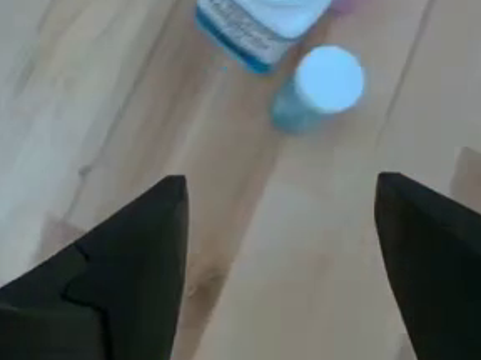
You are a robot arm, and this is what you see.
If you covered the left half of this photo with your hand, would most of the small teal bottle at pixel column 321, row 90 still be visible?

yes

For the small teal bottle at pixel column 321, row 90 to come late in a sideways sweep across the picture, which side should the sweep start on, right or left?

left

